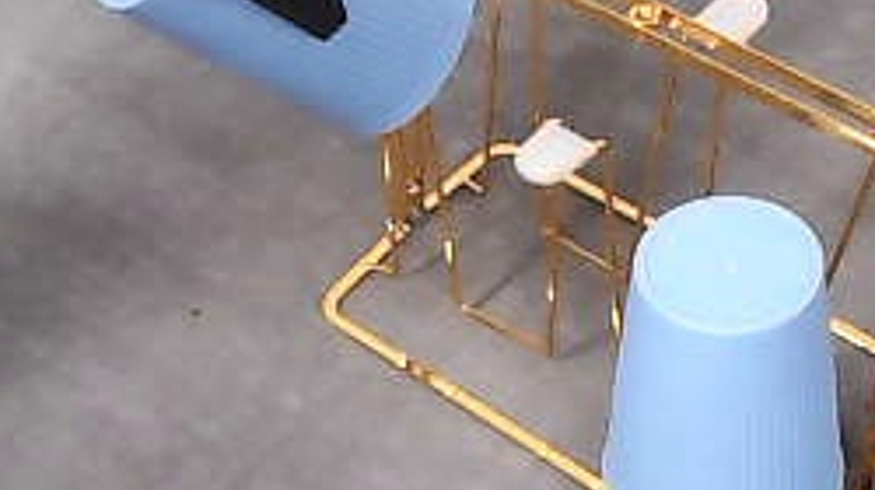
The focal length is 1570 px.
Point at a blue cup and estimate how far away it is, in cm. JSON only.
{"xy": [722, 463], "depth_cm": 48.3}
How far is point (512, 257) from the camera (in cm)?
66.4
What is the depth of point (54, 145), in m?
0.711
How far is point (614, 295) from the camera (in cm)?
64.7
